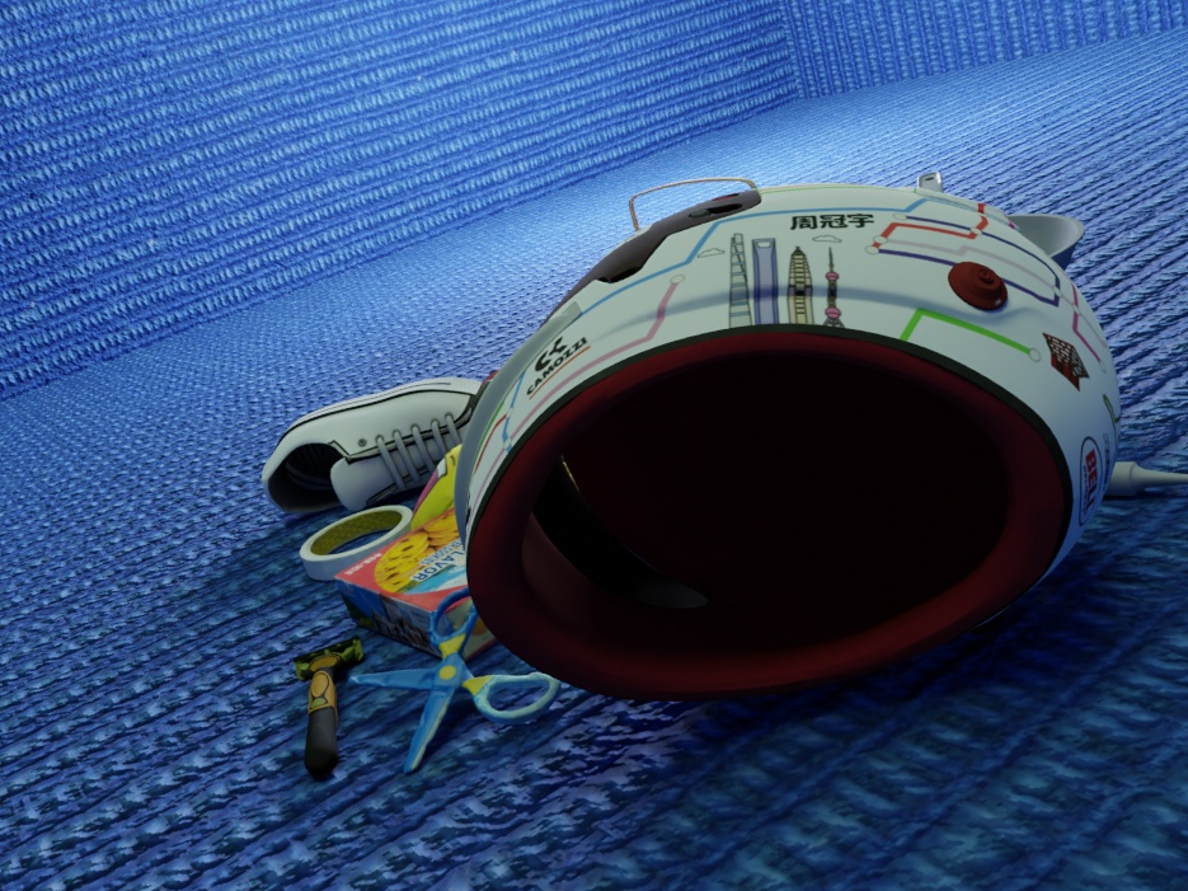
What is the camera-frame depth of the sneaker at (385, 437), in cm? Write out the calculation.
Edges: (262, 479), (471, 409)
Physical span across the line of sight ~ 19.4 cm
Span in pixels = sqrt((471 - 262)**2 + (479 - 409)**2) = 220 px
Focal length ~ 1170 px
Distance = focal length * physical span / span in pixels = 1170 * 19.4 / 220 = 103.2 cm
